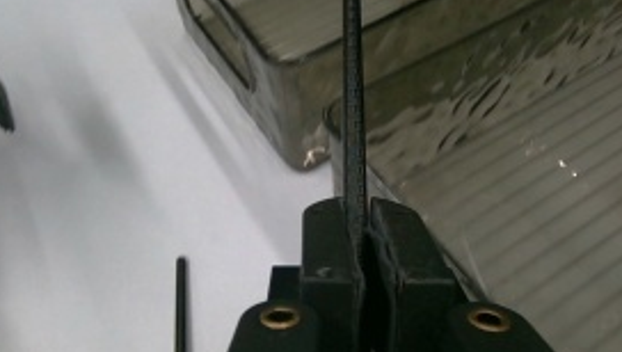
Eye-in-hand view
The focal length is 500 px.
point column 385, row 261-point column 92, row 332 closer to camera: Point column 385, row 261
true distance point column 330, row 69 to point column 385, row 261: 0.140 meters
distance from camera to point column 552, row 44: 0.244 meters
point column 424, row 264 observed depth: 0.076 meters
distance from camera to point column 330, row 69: 0.209 meters
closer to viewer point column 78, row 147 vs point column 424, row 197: Point column 424, row 197
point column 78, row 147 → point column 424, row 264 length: 0.262 meters
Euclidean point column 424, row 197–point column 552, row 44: 0.096 meters
